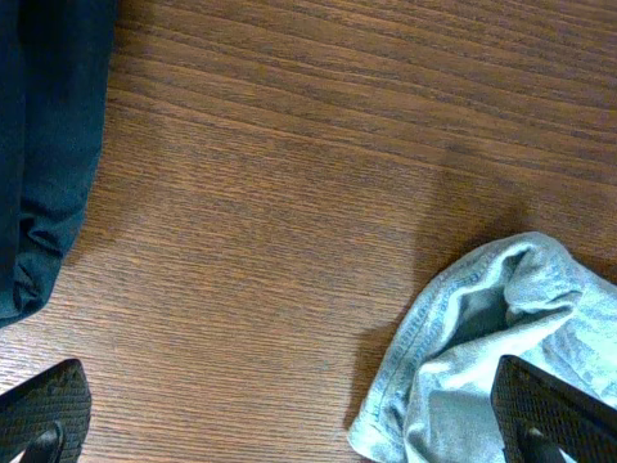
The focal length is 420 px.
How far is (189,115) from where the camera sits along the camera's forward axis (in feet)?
0.475

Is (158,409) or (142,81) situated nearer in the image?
(142,81)

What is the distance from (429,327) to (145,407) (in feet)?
0.387

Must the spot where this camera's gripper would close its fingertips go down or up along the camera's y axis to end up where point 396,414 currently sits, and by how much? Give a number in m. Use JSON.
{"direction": "down", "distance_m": 0.040}

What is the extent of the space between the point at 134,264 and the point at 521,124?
0.152 m

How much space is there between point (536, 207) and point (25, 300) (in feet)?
0.589

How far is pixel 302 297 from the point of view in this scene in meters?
0.161

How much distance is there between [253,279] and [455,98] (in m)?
0.099

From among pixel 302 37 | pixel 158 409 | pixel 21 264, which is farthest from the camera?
pixel 158 409

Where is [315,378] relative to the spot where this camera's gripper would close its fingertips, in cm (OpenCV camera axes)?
(0.7, 2.6, 7.4)

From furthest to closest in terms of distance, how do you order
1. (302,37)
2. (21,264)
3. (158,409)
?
(158,409)
(302,37)
(21,264)

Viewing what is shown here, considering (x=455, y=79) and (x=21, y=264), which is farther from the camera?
(x=455, y=79)

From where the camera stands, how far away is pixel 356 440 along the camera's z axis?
0.174 m

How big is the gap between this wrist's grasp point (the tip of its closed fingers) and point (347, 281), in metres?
0.070

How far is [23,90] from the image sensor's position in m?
0.112

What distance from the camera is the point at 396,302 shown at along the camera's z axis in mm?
165

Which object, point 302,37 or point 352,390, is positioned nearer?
point 302,37

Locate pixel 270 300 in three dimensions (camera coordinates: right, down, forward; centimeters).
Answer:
(-1.5, 2.7, 16.1)

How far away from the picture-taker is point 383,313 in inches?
6.50

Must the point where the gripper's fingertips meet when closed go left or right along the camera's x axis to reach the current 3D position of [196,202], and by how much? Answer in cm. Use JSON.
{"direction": "left", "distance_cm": 3.7}

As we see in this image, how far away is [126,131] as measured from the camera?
144 millimetres

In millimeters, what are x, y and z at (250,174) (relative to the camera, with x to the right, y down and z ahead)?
(-21, -21, 150)

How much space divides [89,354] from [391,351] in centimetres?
11.9

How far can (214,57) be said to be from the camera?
141 millimetres

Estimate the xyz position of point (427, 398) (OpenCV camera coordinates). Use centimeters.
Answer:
(4.5, 6.3, 15.9)

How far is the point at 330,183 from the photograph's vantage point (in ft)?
0.502

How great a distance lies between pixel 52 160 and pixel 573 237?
7.33 inches
